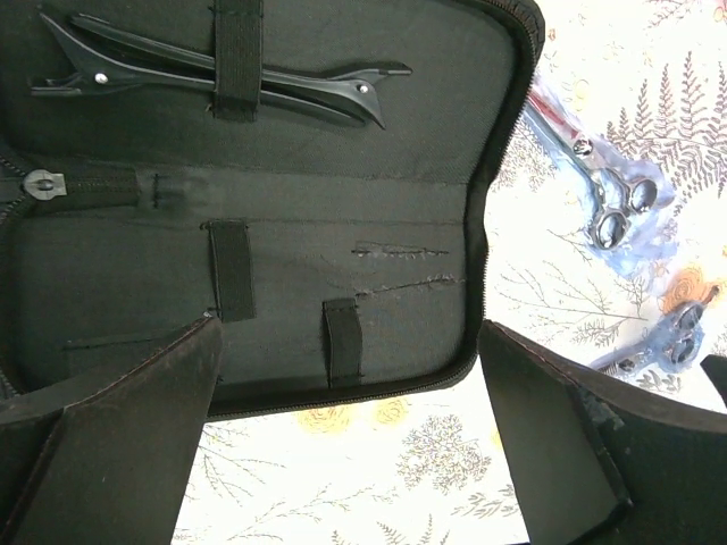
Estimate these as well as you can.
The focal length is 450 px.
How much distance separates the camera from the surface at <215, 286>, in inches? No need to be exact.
about 7 in

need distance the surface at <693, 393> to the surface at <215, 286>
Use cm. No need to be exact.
about 43 cm

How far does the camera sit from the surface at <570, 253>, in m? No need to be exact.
about 0.28 m

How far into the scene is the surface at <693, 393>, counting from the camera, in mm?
about 393 mm

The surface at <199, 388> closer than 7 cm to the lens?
no

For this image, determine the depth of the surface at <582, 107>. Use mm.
about 248 mm

